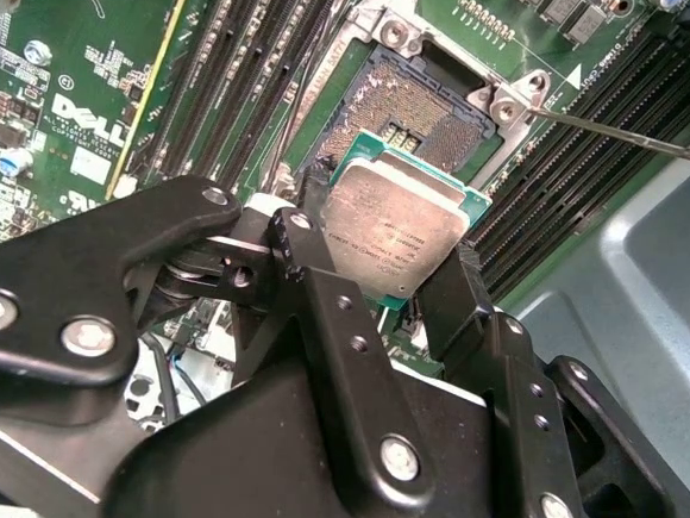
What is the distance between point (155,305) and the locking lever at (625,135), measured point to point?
12 centimeters
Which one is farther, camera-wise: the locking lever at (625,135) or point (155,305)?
the locking lever at (625,135)
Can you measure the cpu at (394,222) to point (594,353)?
9 centimeters
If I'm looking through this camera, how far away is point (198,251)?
10 centimeters
